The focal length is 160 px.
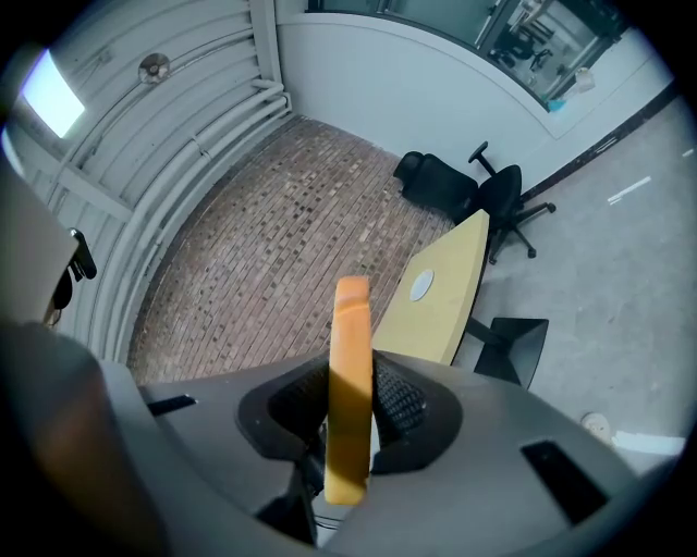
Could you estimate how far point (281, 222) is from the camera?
1.22 metres

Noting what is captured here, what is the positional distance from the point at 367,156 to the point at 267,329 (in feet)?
5.90

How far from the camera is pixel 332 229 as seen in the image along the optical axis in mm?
1252

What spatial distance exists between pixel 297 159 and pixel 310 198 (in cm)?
50.6

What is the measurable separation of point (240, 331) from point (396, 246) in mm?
1363

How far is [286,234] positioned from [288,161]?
789 millimetres

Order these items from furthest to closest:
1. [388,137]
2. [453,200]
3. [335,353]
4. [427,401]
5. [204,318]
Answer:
1. [388,137]
2. [453,200]
3. [204,318]
4. [335,353]
5. [427,401]

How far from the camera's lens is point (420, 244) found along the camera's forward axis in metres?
1.32

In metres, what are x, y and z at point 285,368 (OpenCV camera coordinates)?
(-0.033, 0.048, 0.074)

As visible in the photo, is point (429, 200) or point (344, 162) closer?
point (429, 200)

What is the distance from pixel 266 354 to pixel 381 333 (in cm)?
82.3

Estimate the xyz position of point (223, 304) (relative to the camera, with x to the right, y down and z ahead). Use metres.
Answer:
(-0.948, 0.225, 1.049)

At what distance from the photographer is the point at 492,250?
125.6cm

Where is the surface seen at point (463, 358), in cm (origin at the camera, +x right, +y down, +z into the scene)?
(86.6, 64.6, 103.2)

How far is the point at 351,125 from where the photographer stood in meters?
1.40

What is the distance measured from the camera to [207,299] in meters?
1.03

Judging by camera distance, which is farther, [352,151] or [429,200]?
[352,151]

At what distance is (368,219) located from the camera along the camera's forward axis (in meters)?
1.30

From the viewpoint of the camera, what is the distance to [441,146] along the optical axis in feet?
3.71

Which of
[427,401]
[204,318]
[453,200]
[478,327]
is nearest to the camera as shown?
[427,401]

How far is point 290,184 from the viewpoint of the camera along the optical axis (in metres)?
1.29

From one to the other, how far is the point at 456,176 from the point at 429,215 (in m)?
0.44

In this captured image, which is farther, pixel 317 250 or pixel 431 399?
pixel 317 250
